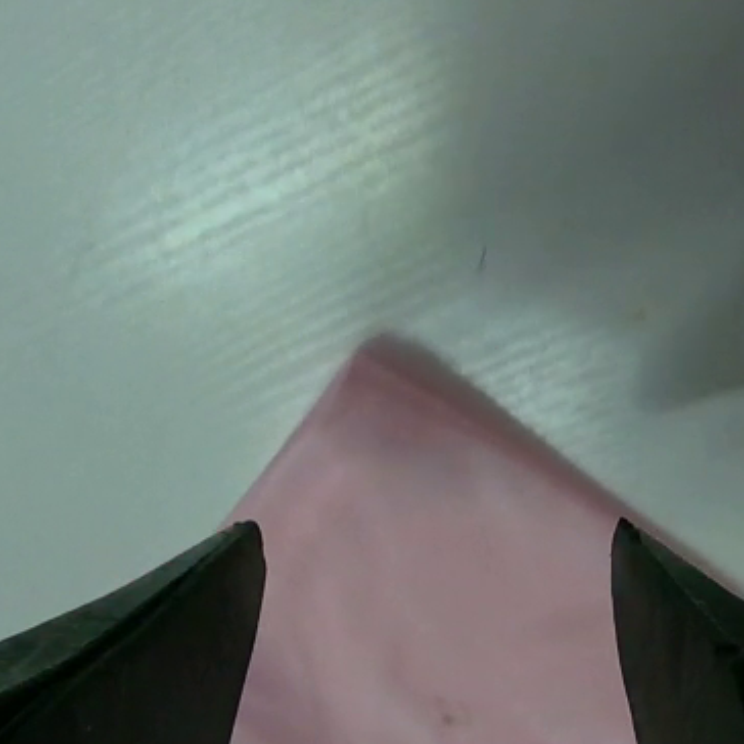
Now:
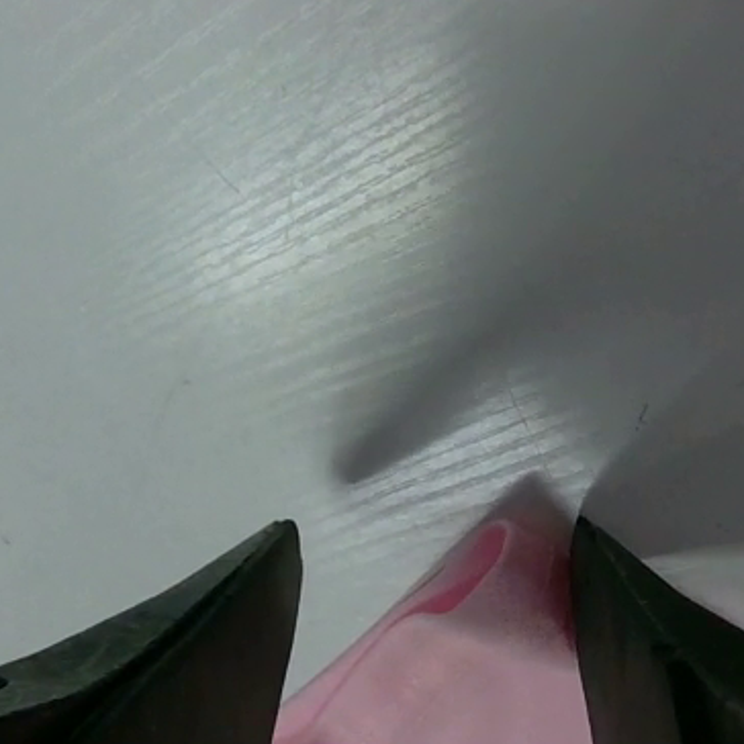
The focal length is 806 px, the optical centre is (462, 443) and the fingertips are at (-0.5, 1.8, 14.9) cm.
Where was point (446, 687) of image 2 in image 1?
[321, 534]
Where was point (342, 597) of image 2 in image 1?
[227, 446]
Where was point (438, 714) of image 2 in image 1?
[315, 562]
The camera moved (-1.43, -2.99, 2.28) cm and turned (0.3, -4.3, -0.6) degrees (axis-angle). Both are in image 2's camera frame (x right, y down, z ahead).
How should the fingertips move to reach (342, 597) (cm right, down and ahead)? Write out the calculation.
Same point in image 1: (227, 446)
Lens distortion: small
Corrected for the turn = (227, 446) rotated by (-0.3, 4.3, 0.6) degrees = (291, 448)
Shift in y = 448 - 597 = -149 px
Pixels from centre = 448 - 443 = 5 px
Depth = (focal length * move down - pixels from centre * move ahead) / shift = (806 * (-2.99) - 5 * 2.28) / (-149) = (-2409.94 - 11.4) / (-149) = -2421.34 / (-149) = 16.3 cm
Right of the camera = (x - centre x) * depth / focal length = (342 - 462) * 16.3 / 806 = -2.4 cm
Down from the camera = (y - centre y) * depth / focal length = (597 - 443) * 16.3 / 806 = 3.1 cm
From the fingertips = (right, down, depth) - fingertips = (-2.4, 3.1, 16.3) - (-0.5, 1.8, 14.9) = (-1.9, 1.3, 1.4) cm
Between the fingers? maybe
